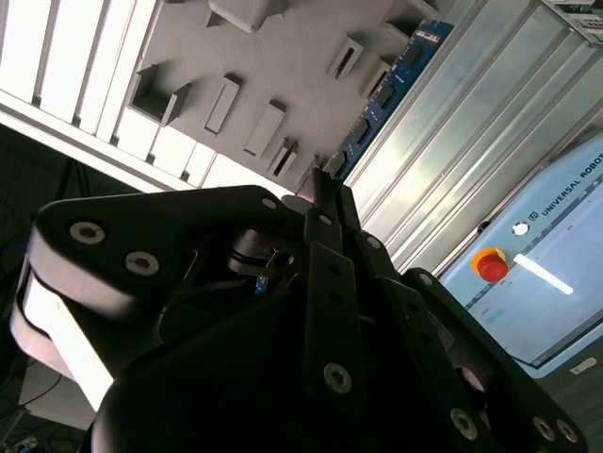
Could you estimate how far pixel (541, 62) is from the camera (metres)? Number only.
0.336

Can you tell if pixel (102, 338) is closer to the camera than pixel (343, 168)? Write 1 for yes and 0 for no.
1

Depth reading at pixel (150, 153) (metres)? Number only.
0.396

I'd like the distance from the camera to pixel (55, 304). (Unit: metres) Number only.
0.073

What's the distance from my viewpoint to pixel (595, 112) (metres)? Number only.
0.359

